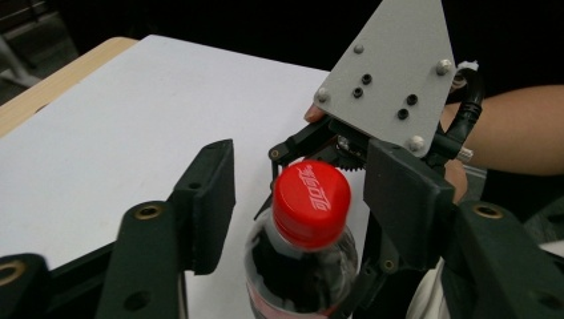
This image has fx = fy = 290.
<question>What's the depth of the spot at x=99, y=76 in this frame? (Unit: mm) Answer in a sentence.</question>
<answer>The z-distance from the camera to the spot at x=99, y=76 is 492 mm.</answer>
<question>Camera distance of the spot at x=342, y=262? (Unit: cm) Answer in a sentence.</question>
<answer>The spot at x=342, y=262 lies at roughly 14.3 cm from the camera.</answer>
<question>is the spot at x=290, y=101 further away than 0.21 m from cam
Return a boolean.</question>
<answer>True</answer>
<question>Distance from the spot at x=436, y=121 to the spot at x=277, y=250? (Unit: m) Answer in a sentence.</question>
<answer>The direct distance between the spot at x=277, y=250 and the spot at x=436, y=121 works out to 0.089 m.</answer>
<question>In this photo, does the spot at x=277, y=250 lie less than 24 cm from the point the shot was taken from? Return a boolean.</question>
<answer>True</answer>
